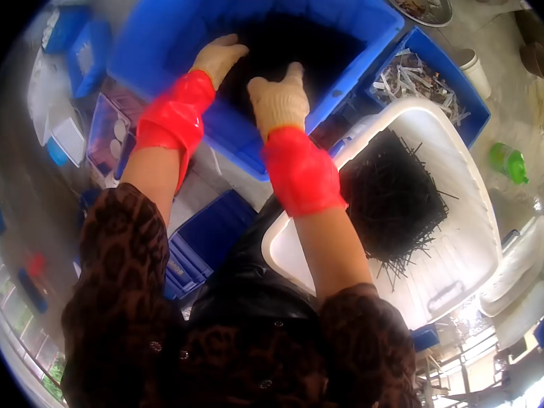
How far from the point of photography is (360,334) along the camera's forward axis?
16.5 centimetres

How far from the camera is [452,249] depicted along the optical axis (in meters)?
0.595

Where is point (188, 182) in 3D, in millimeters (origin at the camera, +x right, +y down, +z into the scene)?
(-531, -141, 1257)

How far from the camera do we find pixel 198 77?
0.284 metres

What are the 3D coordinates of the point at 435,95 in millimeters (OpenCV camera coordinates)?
(725, -505, 630)

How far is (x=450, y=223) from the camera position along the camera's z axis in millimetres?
653

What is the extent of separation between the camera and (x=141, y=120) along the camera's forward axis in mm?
254

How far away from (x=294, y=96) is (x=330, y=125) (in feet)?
2.347

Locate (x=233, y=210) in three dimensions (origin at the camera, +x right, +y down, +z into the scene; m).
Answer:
(-0.191, 0.030, 1.017)

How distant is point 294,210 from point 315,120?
0.152 metres

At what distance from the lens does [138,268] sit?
17.0 cm

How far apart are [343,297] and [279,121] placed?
0.736ft

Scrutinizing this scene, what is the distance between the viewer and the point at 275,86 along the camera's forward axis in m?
0.261

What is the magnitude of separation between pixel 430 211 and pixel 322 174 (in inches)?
30.40

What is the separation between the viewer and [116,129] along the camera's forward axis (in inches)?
43.00

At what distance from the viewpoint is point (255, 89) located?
0.869ft

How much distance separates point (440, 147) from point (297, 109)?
0.400 m
